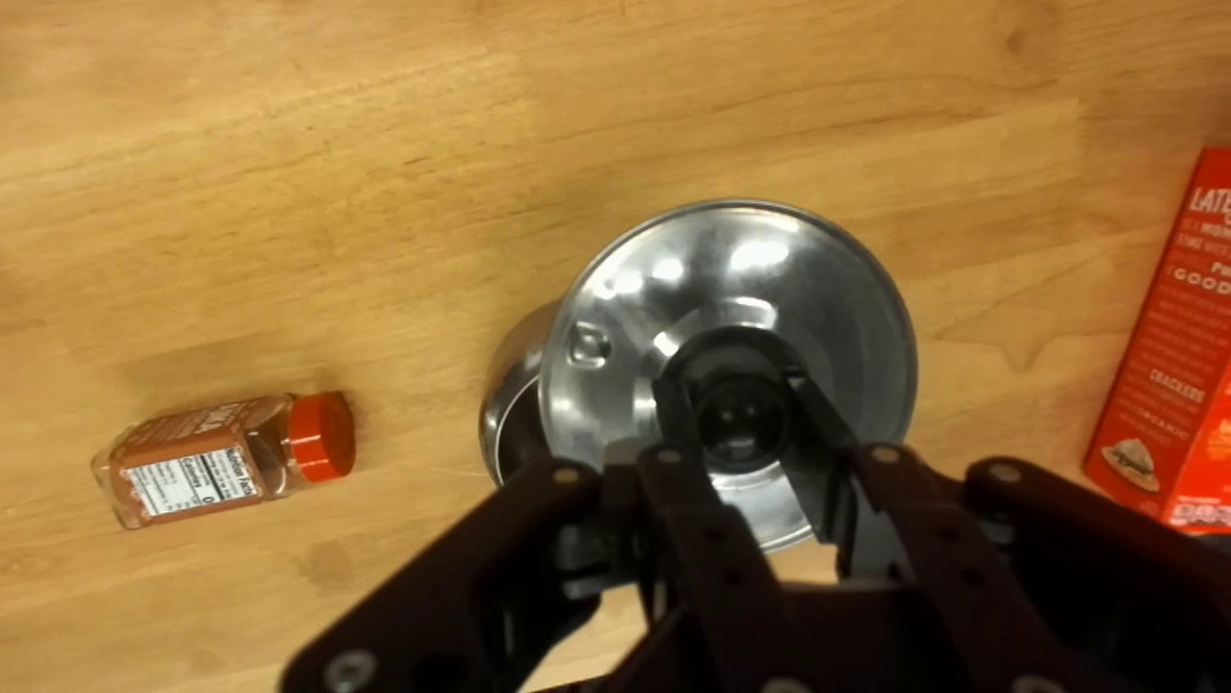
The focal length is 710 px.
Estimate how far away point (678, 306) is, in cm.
16.9
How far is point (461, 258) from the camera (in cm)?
34.8
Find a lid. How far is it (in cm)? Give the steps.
Position in the image: (318, 422)
Edge pixels: (314, 394), (329, 479)
Size in pixels = √((329 - 314)² + (479 - 394)²) = 86 px
Physical size ≈ 4.2 cm
Depth = focal length × physical size / size in pixels = 710 × 4.2 / 86 = 34.7 cm
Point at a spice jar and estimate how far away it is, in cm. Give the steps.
Position in the image: (228, 455)
Edge pixels: (214, 406), (235, 507)
Size in pixels = √((235 - 214)² + (507 - 406)²) = 103 px
Physical size ≈ 5.1 cm
Depth = focal length × physical size / size in pixels = 710 × 5.1 / 103 = 35.2 cm
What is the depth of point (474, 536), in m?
0.10
